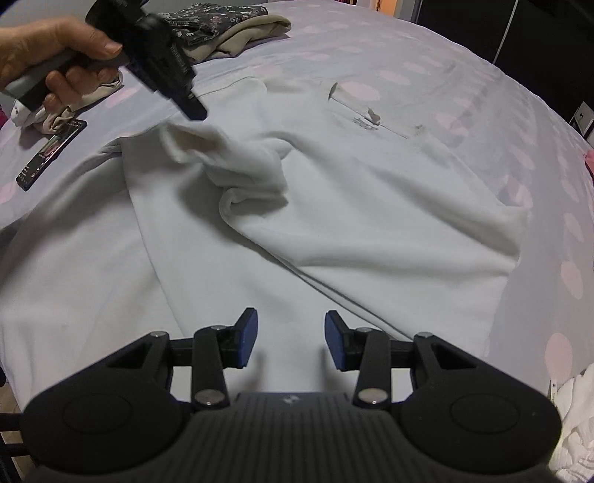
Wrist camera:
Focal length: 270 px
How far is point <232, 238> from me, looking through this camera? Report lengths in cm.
Point <232, 238> sits about 24.7 cm away.

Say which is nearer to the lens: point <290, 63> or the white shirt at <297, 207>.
It looks like the white shirt at <297, 207> is nearer.

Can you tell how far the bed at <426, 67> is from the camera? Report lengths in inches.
Looks like 22.0 in.

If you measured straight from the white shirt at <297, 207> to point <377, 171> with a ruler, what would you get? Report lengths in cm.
Close to 11.5 cm.

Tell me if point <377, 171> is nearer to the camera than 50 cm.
Yes.

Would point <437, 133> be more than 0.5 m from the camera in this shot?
No.

